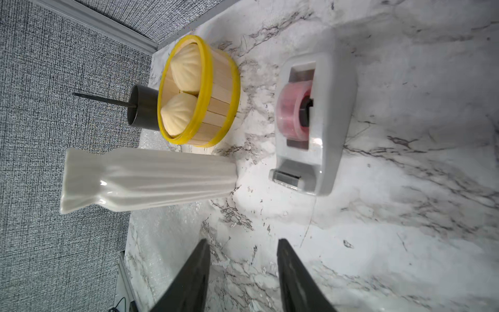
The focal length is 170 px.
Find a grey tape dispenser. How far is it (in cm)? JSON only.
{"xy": [313, 121], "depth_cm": 14.3}
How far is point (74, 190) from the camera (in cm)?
14.0
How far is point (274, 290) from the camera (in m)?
0.204
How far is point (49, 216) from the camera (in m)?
0.544
